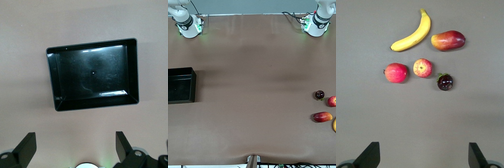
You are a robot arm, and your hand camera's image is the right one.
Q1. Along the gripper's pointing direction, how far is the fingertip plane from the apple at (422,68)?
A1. Approximately 38.1 centimeters.

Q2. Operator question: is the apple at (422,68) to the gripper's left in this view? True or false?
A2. true

